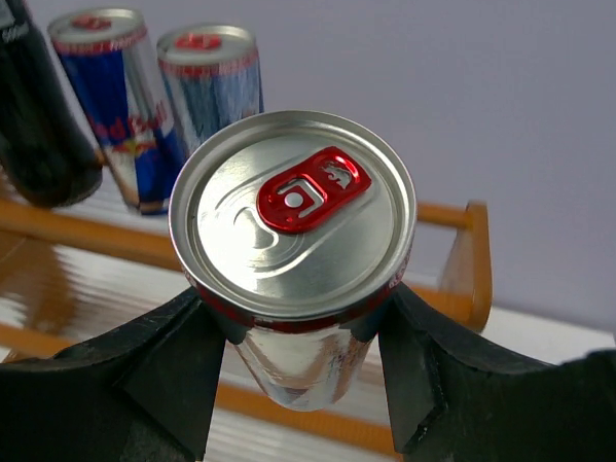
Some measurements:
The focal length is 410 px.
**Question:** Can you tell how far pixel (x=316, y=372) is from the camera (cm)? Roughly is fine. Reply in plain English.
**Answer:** Measured from the camera, pixel (x=316, y=372) is 11 cm away.

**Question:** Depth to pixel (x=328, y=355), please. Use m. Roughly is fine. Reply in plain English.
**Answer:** In this image, the depth of pixel (x=328, y=355) is roughly 0.10 m.

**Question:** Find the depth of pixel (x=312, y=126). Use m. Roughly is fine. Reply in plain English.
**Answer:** Pixel (x=312, y=126) has a depth from the camera of 0.09 m.

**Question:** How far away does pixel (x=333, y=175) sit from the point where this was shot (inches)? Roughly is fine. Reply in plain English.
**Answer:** The range from the camera to pixel (x=333, y=175) is 3 in.

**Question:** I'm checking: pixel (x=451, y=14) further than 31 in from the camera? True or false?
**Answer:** false

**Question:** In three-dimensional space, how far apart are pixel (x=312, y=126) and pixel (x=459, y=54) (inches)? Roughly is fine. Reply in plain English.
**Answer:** The segment joining pixel (x=312, y=126) and pixel (x=459, y=54) has a length of 14 in.

